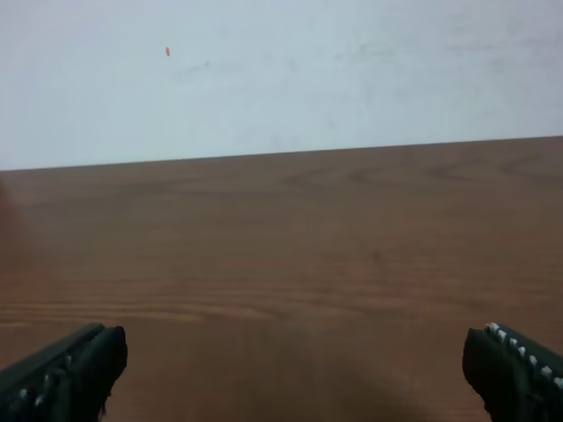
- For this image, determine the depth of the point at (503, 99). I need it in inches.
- That's 21.5 inches.
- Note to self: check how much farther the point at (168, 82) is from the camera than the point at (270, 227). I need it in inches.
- Approximately 5.3 inches.
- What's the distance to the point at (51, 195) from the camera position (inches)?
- The point at (51, 195) sits about 22.5 inches away.
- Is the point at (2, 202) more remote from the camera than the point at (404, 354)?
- yes
